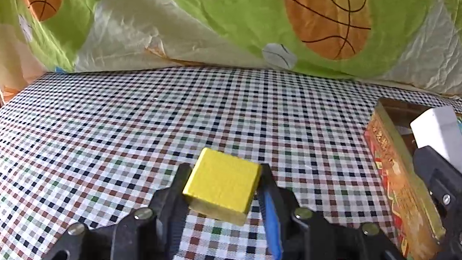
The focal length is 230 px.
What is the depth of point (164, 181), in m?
0.194
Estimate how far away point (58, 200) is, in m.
0.162
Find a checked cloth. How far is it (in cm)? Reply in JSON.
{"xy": [83, 148], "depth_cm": 22.3}
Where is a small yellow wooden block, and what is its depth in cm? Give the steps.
Location: (220, 186)
Opposite edges: (189, 176), (252, 196)
Apparent size = sqrt((252 - 189)^2 + (196 - 176)^2) = 66 px
True size: about 2.8 cm
Depth = focal length * true size / apparent size = 230 * 2.8 / 66 = 9.8 cm
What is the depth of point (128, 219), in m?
0.071
